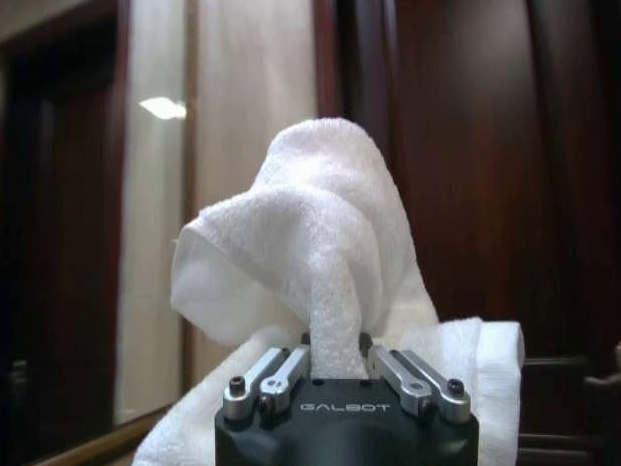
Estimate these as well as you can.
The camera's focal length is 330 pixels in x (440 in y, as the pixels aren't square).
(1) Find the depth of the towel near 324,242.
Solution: 7.0 in or so.
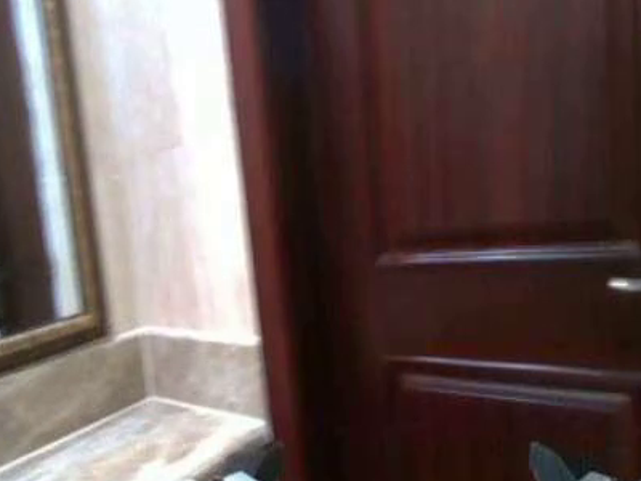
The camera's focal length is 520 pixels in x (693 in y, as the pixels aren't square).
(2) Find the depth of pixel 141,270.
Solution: 47.3 in or so.
